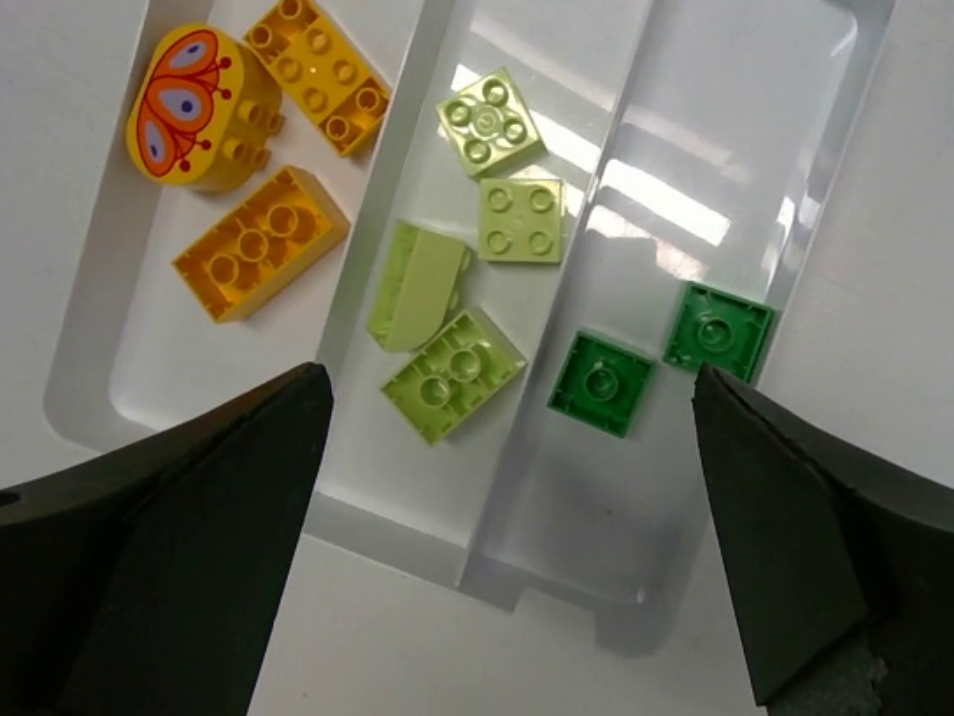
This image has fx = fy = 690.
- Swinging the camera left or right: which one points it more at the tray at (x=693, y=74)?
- right
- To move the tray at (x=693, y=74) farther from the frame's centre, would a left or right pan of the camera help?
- left
